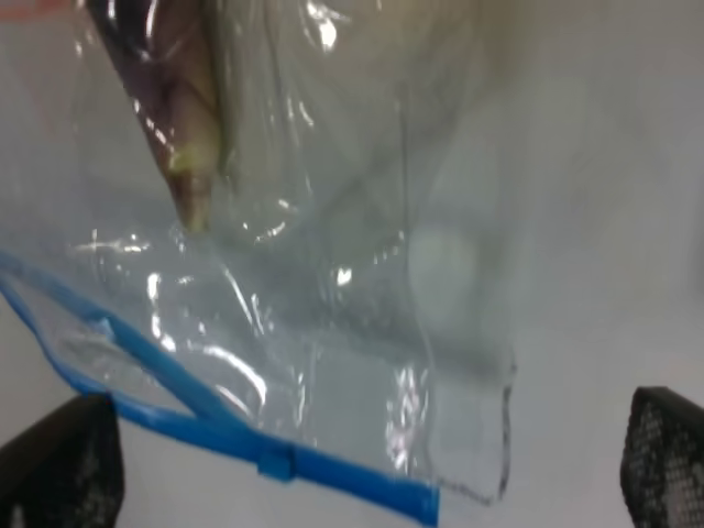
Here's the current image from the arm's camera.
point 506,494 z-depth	18.8 cm
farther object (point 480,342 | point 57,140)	Point 57,140
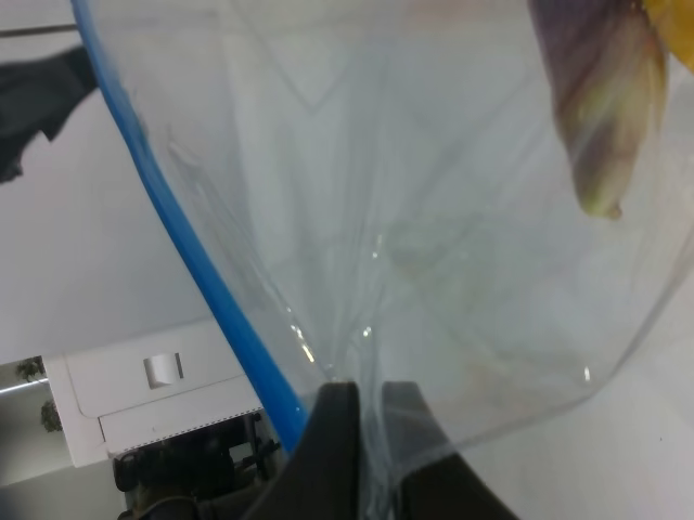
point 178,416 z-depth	128.4 cm
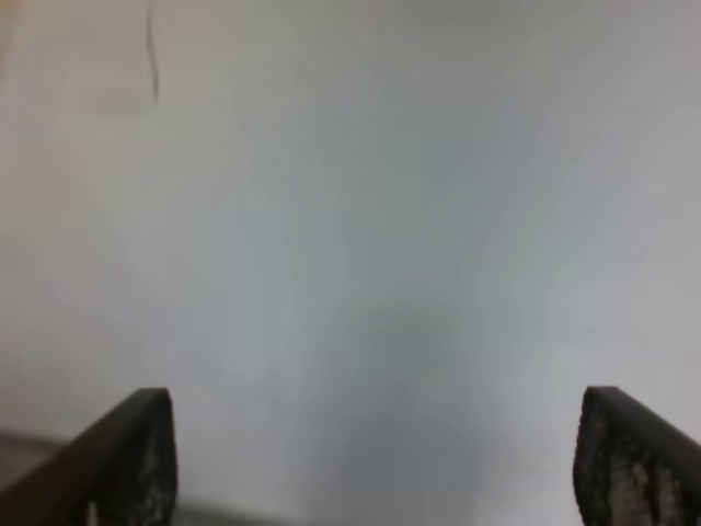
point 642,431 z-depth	10.1 cm
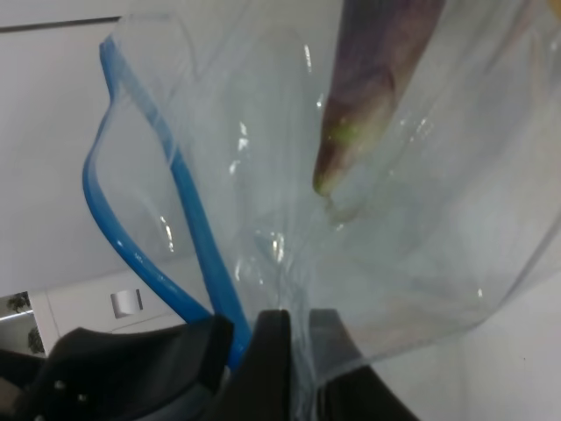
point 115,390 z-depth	10.2 cm
